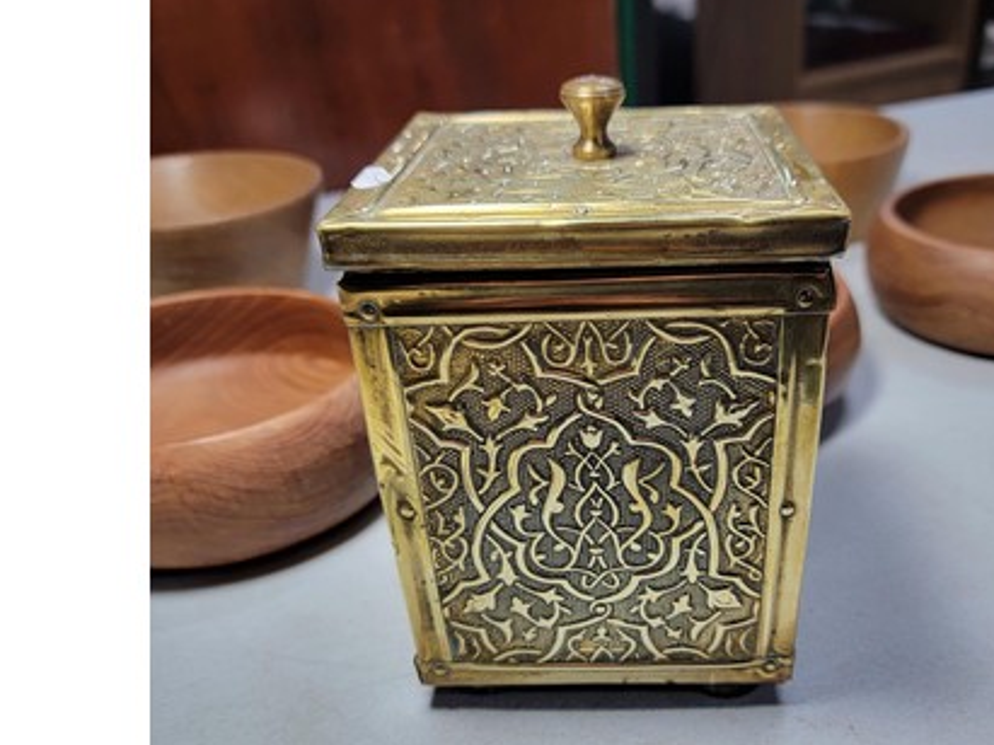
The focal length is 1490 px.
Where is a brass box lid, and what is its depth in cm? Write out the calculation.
Location: (586, 192)
Edges: (334, 206), (823, 182)
Span in the image = √((823 − 334)² + (206 − 182)²) = 490 px
True span ≈ 11.3 cm
Depth = focal length × true span / span in the image = 1490 × 11.3 / 490 = 34.4 cm
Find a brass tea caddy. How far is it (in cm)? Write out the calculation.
Location: (596, 385)
Edges: (571, 81), (615, 680)
Span in the image = √((615 − 571)² + (680 − 81)²) = 601 px
True span ≈ 14.5 cm
Depth = focal length × true span / span in the image = 1490 × 14.5 / 601 = 35.9 cm
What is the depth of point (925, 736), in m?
0.40
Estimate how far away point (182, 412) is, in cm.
52.4
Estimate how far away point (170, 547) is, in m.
0.44
